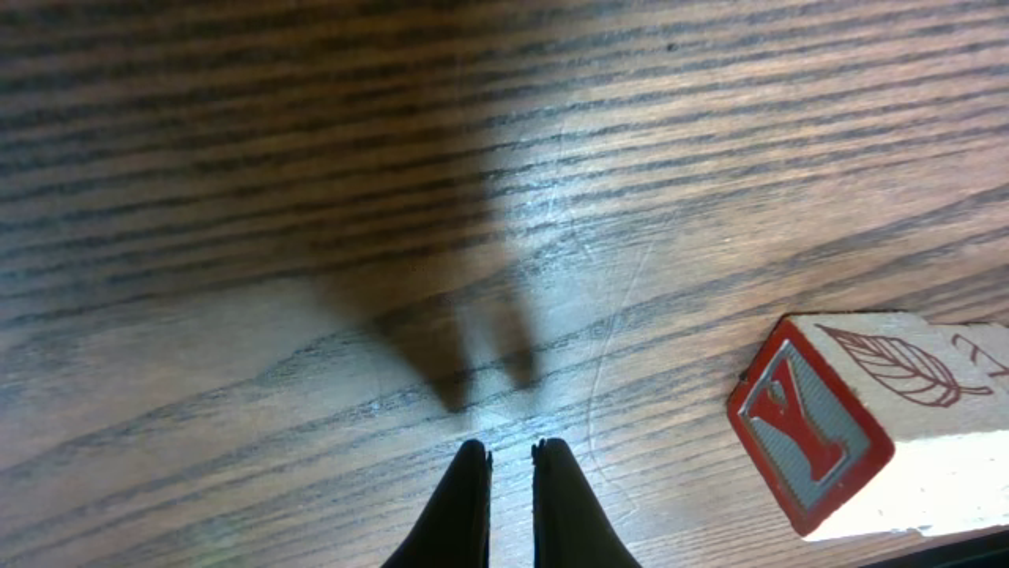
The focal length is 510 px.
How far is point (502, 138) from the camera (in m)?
0.064
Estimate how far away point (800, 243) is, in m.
0.085
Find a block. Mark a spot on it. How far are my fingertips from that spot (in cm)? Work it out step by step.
Where the fingertips would meet: at (501, 466), depth ~ 9.5 cm
Block: at (871, 396), depth ~ 8.2 cm
Ahead = object depth - fingertip depth = 8.2 - 9.5 = -1.3 cm
Right of the fingertips ~ 6.0 cm
Down from the fingertips ~ -1.6 cm
Straight-line distance = sqrt(ahead**2 + right**2 + down**2) = sqrt((-1.3)**2 + 6.0**2 + (-1.6)**2) = 6.3 cm
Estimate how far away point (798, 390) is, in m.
0.092
